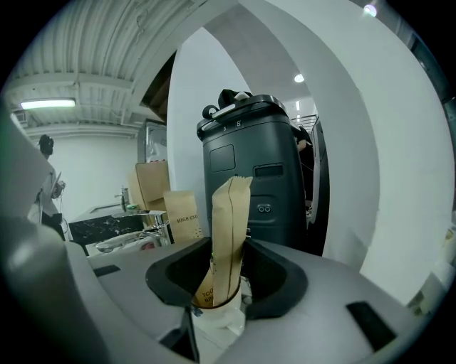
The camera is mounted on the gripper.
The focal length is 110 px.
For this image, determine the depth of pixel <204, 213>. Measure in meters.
The camera is 0.829 meters from pixel <204, 213>.
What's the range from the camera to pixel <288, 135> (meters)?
Maybe 0.415 meters.
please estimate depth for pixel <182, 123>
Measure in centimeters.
I'd say 69.9 centimeters.
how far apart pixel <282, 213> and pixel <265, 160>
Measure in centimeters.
About 23.4 centimeters, straight-line.
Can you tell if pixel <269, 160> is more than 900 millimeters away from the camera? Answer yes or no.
no
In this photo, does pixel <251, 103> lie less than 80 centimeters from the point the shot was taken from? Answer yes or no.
yes
